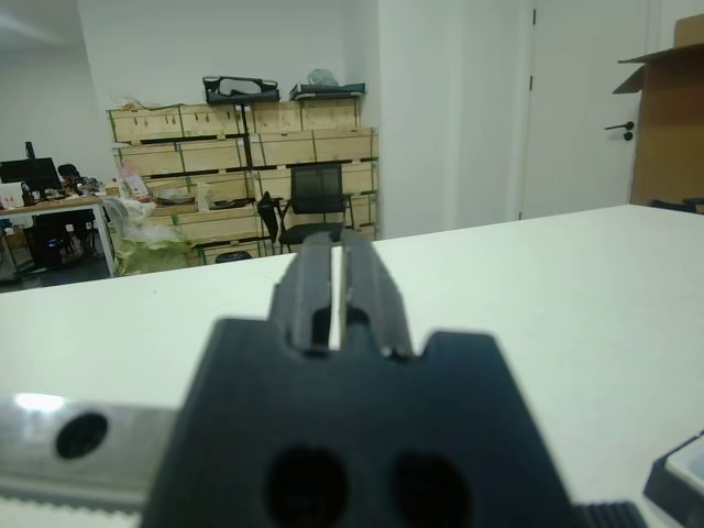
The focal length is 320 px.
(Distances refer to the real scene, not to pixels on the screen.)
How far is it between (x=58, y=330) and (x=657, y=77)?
2232 mm

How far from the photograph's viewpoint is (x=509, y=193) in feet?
8.886

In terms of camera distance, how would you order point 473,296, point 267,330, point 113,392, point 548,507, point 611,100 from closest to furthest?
1. point 548,507
2. point 267,330
3. point 113,392
4. point 473,296
5. point 611,100

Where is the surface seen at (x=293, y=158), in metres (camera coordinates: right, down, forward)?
(-0.330, -0.890, 2.706)

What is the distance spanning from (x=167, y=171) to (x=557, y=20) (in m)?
3.015

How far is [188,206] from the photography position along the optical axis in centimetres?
267.5

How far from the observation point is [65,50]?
3808 millimetres

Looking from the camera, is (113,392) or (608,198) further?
(608,198)

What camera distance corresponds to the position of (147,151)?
2572 mm

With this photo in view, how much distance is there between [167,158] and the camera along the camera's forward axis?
8.552 feet

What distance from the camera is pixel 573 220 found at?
0.694 metres

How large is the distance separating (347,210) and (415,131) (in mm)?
802

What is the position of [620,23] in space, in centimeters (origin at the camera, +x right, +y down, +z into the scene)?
(157.6, -132.4, 169.2)

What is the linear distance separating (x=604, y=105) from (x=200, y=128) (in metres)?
2.776

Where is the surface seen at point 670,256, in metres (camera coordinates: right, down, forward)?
(0.497, -0.013, 0.465)

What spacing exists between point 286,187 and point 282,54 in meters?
1.148

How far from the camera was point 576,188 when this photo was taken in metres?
2.163

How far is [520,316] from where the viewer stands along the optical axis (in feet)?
1.143

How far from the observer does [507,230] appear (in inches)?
26.39

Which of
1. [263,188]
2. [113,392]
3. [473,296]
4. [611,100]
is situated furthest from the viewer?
[263,188]

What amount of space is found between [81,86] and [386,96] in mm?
3855

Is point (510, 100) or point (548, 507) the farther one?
point (510, 100)

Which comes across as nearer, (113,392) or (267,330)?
(267,330)
